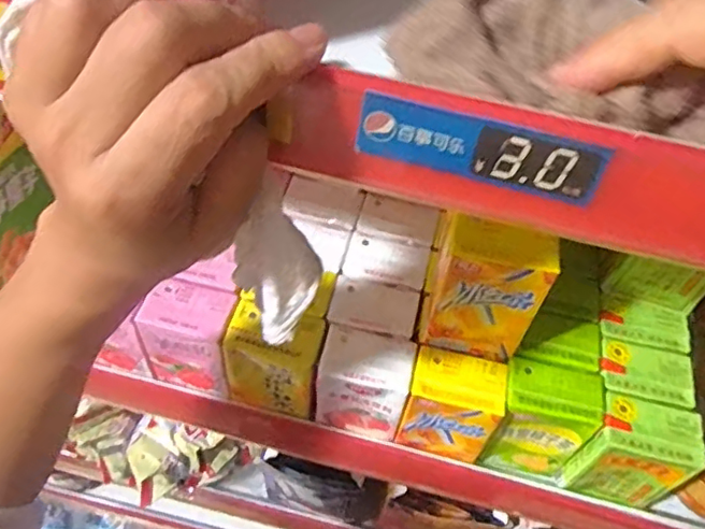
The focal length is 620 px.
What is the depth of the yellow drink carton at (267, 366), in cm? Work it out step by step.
Edges: (221, 345), (316, 368)
Physical size ≈ 7.4 cm
Size in the image = √((316 - 221)² + (368 - 345)²) = 98 px
Depth = focal length × physical size / size in the image = 620 × 7.4 / 98 = 46.8 cm
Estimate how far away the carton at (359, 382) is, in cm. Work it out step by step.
Edges: (374, 333), (351, 431)
Physical size ≈ 7.5 cm
Size in the image = √((374 - 351)² + (431 - 333)²) = 101 px
Depth = focal length × physical size / size in the image = 620 × 7.5 / 101 = 46.0 cm
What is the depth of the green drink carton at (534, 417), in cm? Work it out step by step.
Edges: (561, 367), (527, 475)
Physical size ≈ 8.5 cm
Size in the image = √((561 - 527)² + (475 - 367)²) = 113 px
Depth = focal length × physical size / size in the image = 620 × 8.5 / 113 = 46.6 cm
